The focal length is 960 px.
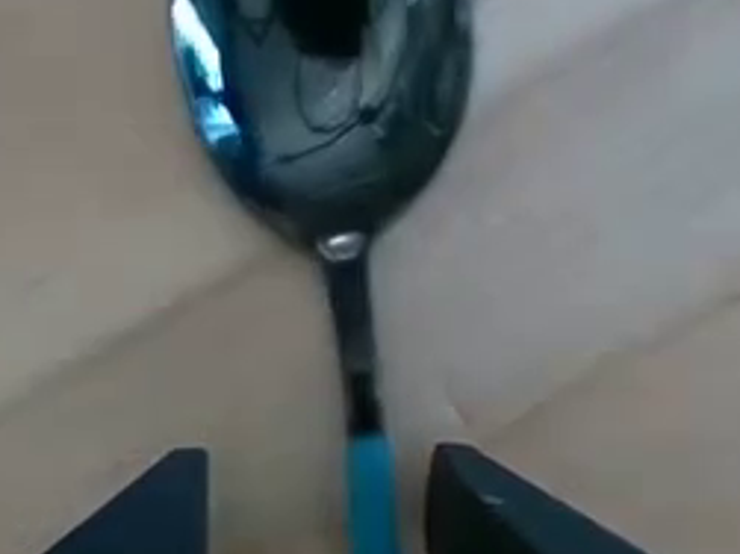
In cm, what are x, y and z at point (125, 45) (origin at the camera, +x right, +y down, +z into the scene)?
(-3.0, -2.8, 11.3)

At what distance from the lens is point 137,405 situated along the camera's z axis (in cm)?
10.7

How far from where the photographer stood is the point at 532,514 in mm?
89

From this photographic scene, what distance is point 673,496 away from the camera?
0.366 ft

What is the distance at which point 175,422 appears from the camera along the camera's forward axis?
0.107m

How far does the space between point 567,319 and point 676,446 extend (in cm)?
1.9

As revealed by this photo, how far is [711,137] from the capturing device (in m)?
0.118

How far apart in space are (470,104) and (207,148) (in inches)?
1.25

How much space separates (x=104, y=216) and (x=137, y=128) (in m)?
0.011

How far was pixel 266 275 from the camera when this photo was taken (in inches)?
4.36

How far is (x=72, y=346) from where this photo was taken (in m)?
0.107

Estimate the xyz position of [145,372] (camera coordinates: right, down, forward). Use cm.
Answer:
(-2.6, 1.1, 10.8)

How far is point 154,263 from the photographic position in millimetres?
110

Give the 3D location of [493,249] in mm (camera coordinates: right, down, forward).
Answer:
(14, -3, 114)

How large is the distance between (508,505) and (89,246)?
0.055m

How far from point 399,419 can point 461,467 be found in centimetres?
1.2

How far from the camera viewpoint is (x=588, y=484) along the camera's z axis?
0.111 meters
